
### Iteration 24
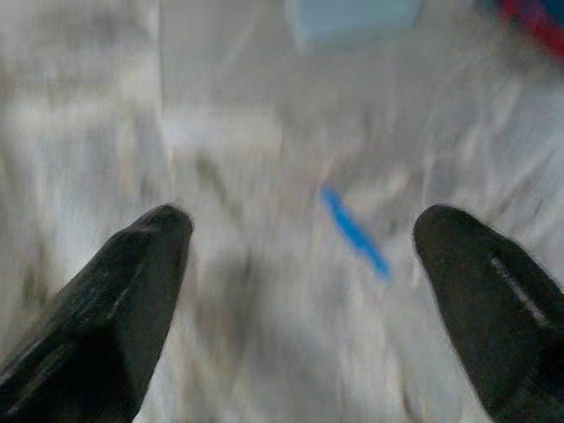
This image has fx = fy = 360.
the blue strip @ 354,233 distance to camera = 77.2 cm

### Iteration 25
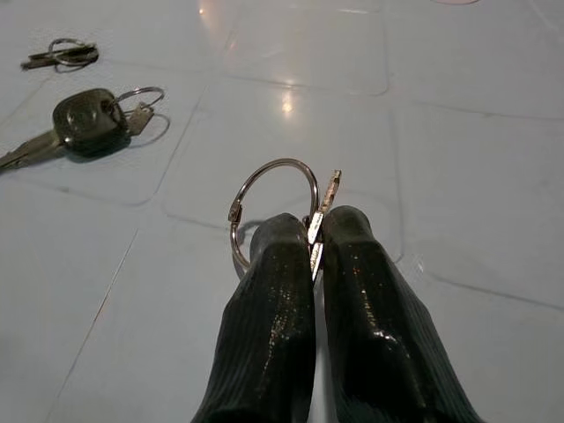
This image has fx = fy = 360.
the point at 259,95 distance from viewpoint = 20.8 cm
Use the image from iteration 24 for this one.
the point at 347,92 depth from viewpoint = 87.6 cm

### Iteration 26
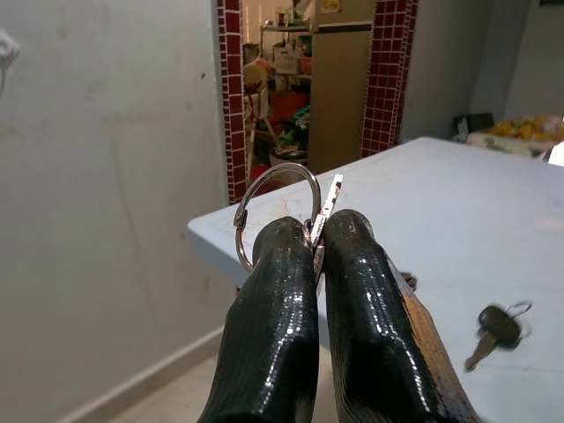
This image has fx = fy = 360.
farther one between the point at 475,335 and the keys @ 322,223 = The point at 475,335
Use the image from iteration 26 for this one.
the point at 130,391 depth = 105.8 cm
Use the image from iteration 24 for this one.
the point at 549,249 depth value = 83.6 cm
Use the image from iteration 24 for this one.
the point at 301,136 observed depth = 83.0 cm
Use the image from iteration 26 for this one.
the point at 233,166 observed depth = 105.0 cm
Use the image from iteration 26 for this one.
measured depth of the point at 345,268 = 7.5 cm
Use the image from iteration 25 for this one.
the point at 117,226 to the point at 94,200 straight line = 2.1 cm
